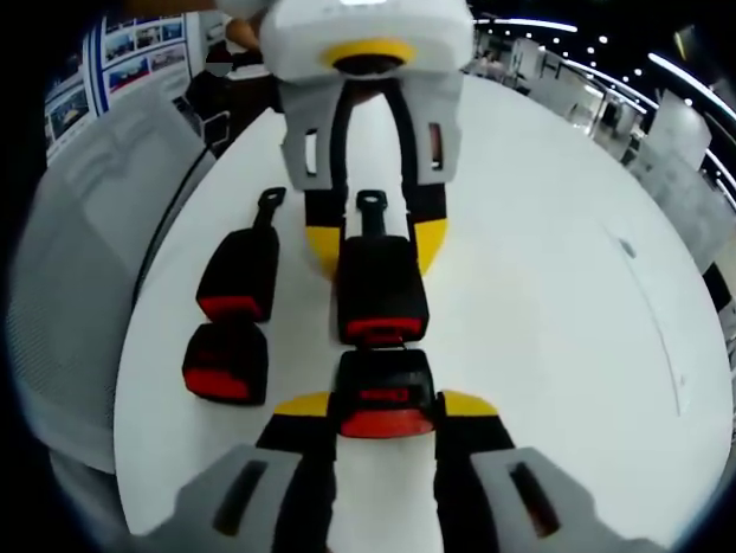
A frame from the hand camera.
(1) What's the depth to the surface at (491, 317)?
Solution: 16.0 cm
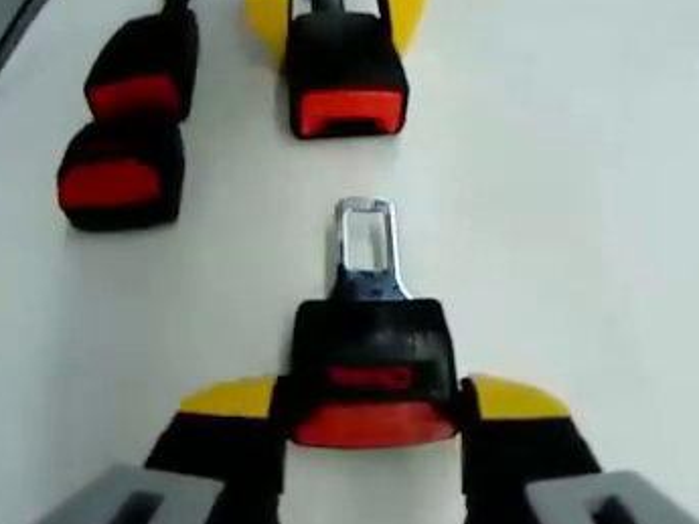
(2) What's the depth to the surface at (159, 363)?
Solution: 13.9 cm
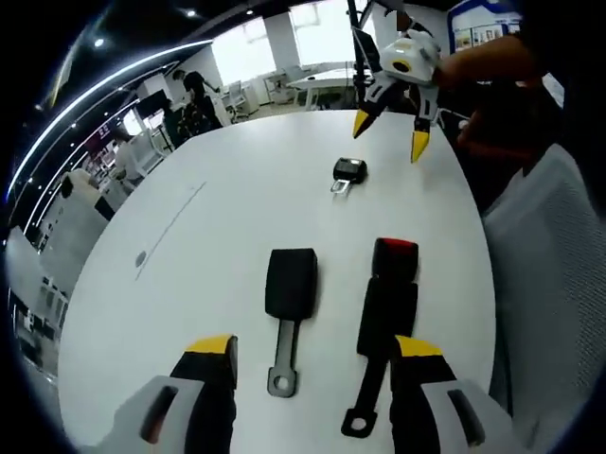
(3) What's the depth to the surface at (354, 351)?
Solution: 17.2 cm
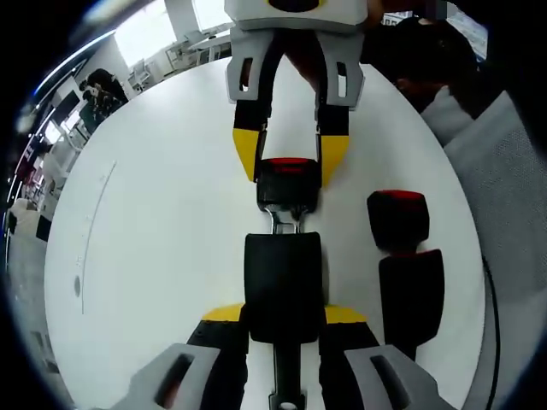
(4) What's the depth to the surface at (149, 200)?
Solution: 17.6 cm
